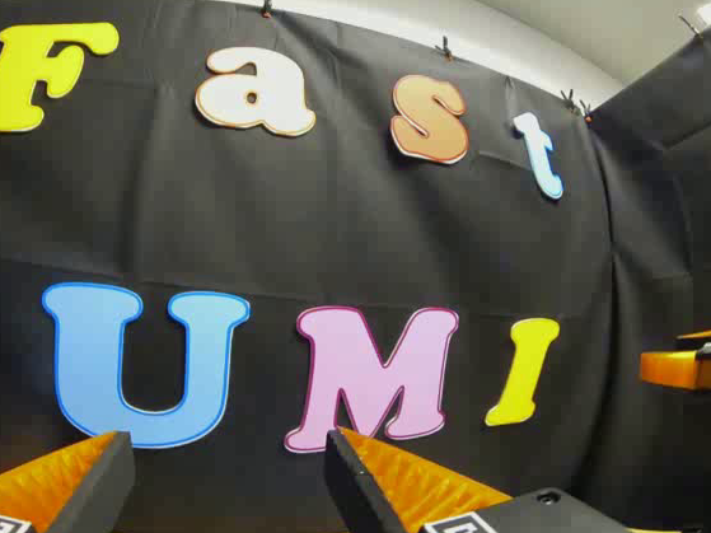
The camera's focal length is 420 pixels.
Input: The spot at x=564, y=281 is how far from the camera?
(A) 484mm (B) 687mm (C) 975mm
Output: (C)
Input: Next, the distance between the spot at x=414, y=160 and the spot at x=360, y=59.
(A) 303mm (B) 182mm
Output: (A)
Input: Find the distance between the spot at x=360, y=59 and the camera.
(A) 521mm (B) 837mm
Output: (B)
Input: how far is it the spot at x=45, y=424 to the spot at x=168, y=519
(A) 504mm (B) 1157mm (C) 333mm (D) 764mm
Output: (C)
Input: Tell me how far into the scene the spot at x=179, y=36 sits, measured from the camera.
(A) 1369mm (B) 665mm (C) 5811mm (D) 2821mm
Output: (B)
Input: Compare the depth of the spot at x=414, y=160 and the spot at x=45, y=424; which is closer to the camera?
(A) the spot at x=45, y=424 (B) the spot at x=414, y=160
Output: (A)
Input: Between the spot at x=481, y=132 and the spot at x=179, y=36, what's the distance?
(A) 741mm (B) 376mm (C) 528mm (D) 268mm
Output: (A)
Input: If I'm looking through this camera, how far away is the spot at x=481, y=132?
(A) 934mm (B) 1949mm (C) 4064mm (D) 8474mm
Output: (A)
